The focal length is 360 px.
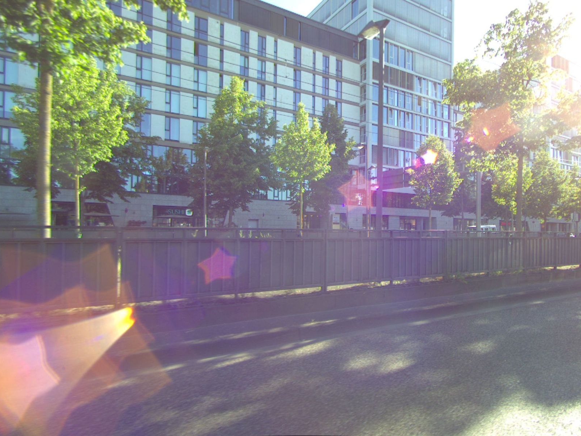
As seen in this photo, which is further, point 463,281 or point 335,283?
point 463,281

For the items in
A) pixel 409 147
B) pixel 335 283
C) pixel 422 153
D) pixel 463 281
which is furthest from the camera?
pixel 409 147

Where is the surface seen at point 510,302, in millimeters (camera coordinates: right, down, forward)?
(4283, 1574, 6744)

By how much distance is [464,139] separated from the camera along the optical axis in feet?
28.0

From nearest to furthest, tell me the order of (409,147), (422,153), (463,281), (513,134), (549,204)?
(463,281) < (513,134) < (422,153) < (409,147) < (549,204)

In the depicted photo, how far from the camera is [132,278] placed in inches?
170

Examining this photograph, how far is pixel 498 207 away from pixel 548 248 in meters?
44.5

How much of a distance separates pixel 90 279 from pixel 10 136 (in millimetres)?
38529

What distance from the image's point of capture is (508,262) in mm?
7945

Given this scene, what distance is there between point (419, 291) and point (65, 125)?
45.6ft

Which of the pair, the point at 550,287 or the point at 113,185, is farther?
the point at 113,185

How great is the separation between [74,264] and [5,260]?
0.59 m

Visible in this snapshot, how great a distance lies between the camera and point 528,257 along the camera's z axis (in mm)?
8420

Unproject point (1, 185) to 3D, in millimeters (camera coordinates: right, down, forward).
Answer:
(-25720, -2747, 33193)

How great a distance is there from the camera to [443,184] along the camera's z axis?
2279cm

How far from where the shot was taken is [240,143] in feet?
99.9

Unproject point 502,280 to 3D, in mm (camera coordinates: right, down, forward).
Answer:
(4653, 1316, 7624)

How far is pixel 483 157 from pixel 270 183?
70.6 feet

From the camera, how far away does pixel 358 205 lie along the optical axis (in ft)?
172

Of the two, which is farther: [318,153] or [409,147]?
[409,147]

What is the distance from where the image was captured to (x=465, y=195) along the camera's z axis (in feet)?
143

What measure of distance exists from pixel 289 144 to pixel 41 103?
1429cm

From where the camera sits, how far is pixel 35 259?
12.4 feet
